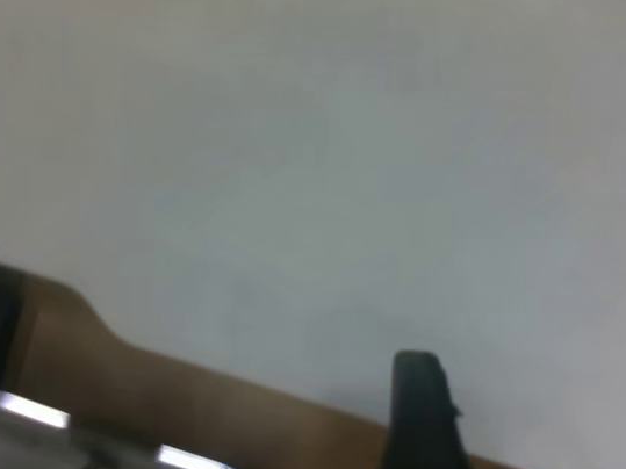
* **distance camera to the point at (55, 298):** 18.4 in
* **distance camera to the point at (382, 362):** 18.2 in
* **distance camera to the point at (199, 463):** 18.0 in
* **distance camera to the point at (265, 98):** 19.3 in
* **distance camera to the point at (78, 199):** 18.7 in
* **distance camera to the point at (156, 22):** 19.5 in
